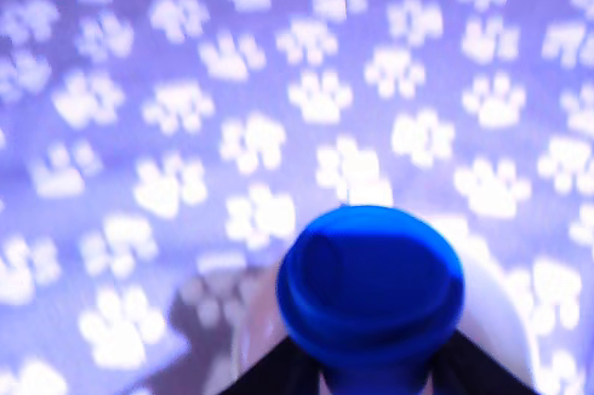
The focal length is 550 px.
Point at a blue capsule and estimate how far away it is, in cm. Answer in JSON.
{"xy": [371, 296], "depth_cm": 9.1}
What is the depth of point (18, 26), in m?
0.301
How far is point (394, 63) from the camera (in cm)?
29.4
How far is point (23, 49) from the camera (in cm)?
29.3
